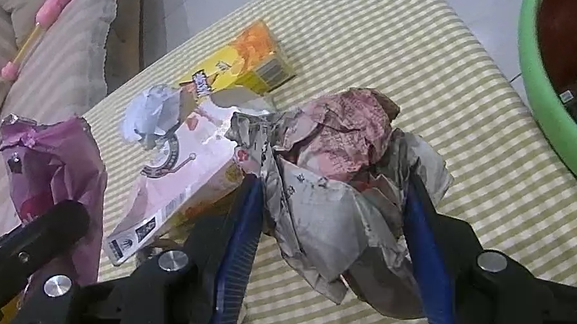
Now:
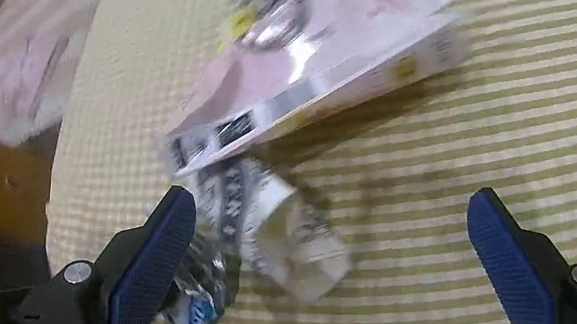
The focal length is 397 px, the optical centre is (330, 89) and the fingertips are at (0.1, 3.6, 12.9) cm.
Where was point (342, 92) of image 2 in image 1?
[197, 195]
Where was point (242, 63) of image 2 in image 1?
[146, 185]
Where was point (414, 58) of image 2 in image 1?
[236, 164]
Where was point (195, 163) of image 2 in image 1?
[126, 254]
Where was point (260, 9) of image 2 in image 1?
[159, 147]
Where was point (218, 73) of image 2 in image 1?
[134, 194]
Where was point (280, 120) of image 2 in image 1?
[168, 218]
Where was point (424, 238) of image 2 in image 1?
[292, 284]
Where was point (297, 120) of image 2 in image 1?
[177, 218]
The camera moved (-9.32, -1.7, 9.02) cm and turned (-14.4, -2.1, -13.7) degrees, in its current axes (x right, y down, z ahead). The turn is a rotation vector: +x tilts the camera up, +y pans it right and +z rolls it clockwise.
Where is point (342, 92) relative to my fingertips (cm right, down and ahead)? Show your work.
In image 1: (197, 195)
Lens distortion: too large to triangulate
Depth ~ 18.1 cm
Right of the camera = (x - centre x) * depth / focal length = (342 - 330) * 18.1 / 397 = 0.5 cm
Down from the camera = (y - centre y) * depth / focal length = (92 - 89) * 18.1 / 397 = 0.1 cm
Offset = (right, down, depth) - fingertips = (0.5, 0.1, 18.1) - (0.1, 3.6, 12.9) = (0.4, -3.5, 5.2) cm
Between the fingers? no
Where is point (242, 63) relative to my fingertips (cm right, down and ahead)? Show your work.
In image 1: (146, 185)
Lens distortion: too large to triangulate
Depth ~ 19.9 cm
Right of the camera = (x - centre x) * depth / focal length = (242 - 330) * 19.9 / 397 = -4.4 cm
Down from the camera = (y - centre y) * depth / focal length = (63 - 89) * 19.9 / 397 = -1.3 cm
Offset = (right, down, depth) - fingertips = (-4.4, -1.3, 19.9) - (0.1, 3.6, 12.9) = (-4.5, -4.9, 7.0) cm
Between the fingers? no
